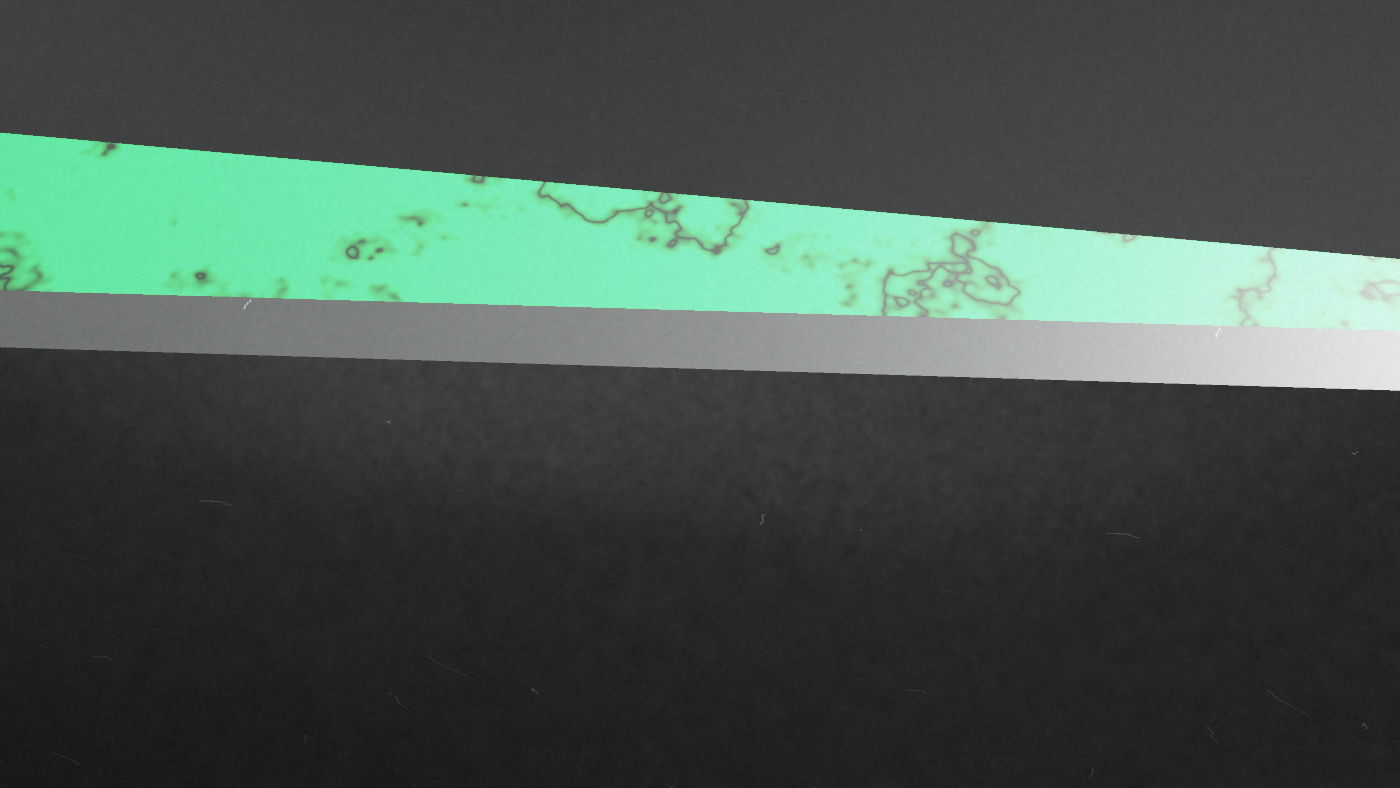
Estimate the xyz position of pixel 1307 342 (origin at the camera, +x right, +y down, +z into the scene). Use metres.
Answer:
(0.059, -0.005, 0.214)

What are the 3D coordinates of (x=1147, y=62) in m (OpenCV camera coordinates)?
(0.320, -0.237, 1.582)

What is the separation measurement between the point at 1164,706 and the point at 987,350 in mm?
62

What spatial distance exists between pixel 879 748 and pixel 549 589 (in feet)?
0.158

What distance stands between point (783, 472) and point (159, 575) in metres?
0.074

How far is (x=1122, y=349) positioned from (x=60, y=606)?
0.409 feet

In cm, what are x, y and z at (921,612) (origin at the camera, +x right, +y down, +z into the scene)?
(2.4, 2.4, 24.3)

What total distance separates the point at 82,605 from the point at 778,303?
15.9 centimetres

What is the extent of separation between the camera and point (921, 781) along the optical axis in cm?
27.0

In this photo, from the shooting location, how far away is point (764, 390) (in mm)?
216

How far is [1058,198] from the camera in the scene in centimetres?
149.6

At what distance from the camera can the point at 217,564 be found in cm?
24.5

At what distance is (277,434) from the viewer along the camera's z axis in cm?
22.7

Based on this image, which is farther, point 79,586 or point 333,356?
point 79,586

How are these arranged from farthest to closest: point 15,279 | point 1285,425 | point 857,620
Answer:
point 15,279, point 857,620, point 1285,425

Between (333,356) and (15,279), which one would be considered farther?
(15,279)

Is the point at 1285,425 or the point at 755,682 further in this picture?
the point at 755,682

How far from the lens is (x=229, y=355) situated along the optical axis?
0.218 meters

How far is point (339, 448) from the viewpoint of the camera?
0.747 ft

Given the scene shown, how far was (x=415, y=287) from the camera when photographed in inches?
15.27

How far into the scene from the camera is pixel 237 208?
40.2 cm

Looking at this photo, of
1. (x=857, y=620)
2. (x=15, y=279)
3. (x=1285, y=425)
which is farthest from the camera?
(x=15, y=279)
